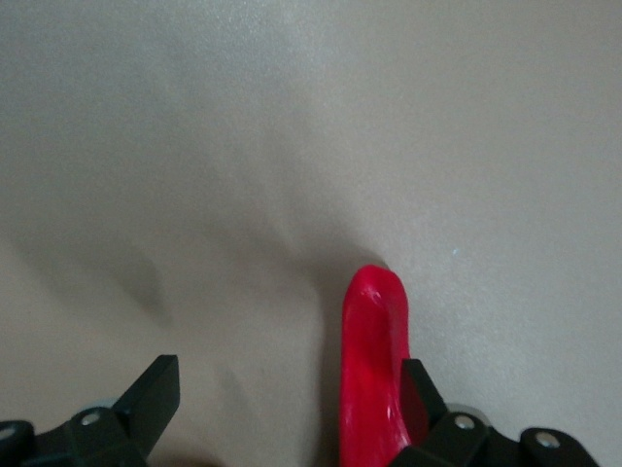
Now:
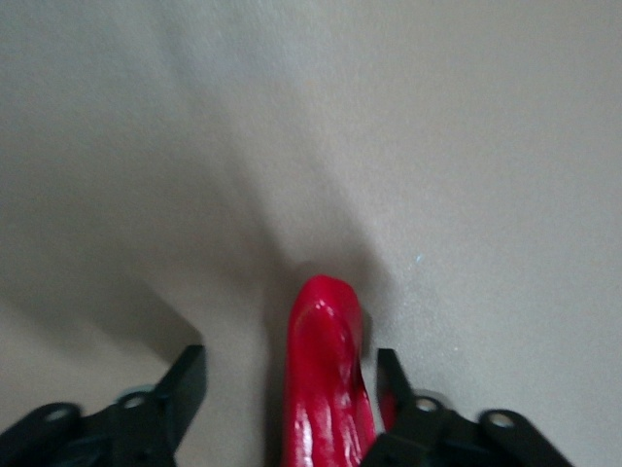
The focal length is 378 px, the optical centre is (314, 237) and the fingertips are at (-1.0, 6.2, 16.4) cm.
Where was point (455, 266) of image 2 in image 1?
[488, 257]
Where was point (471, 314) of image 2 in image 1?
[508, 299]
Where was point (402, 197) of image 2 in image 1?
[436, 200]
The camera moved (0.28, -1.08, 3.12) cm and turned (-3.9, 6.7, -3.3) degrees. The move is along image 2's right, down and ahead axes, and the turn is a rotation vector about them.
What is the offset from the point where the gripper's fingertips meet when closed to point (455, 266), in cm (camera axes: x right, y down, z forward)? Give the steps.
In image 1: (488, 257)
Lens distortion: small
Without the rotation = (488, 257) rotated by (3.9, -6.7, 3.3) degrees = (436, 239)
Parallax in y = 239 - 266 = -27 px
Pixels from centre = 239 - 237 = 2 px
Depth = (focal length * move down - pixels from centre * move ahead) / parallax = (378 * (-1.08) - 2 * 3.12) / (-27) = (-408.24 - 6.24) / (-27) = -414.48 / (-27) = 15.4 cm
Right of the camera = (x - centre x) * depth / focal length = (455 - 314) * 15.4 / 378 = 5.7 cm
Down from the camera = (y - centre y) * depth / focal length = (266 - 237) * 15.4 / 378 = 1.2 cm
Offset = (right, down, depth) - fingertips = (5.7, 1.2, 15.4) - (-1.0, 6.2, 16.4) = (6.7, -5.0, -1.0) cm
Between the fingers? no
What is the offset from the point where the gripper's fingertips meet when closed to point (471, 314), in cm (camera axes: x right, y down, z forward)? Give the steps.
In image 1: (508, 299)
Lens distortion: small
Without the rotation = (508, 299) rotated by (3.9, -6.7, 3.3) degrees = (451, 280)
Parallax in y = 280 - 314 = -34 px
Pixels from centre = 280 - 237 = 43 px
Depth = (focal length * move down - pixels from centre * move ahead) / parallax = (378 * (-1.08) - 43 * 3.12) / (-34) = (-408.24 - 134.16) / (-34) = -542.4 / (-34) = 16.0 cm
Right of the camera = (x - centre x) * depth / focal length = (471 - 314) * 16.0 / 378 = 6.6 cm
Down from the camera = (y - centre y) * depth / focal length = (314 - 237) * 16.0 / 378 = 3.3 cm
Offset = (right, down, depth) - fingertips = (6.6, 3.3, 16.0) - (-1.0, 6.2, 16.4) = (7.6, -2.9, -0.4) cm
Between the fingers? no
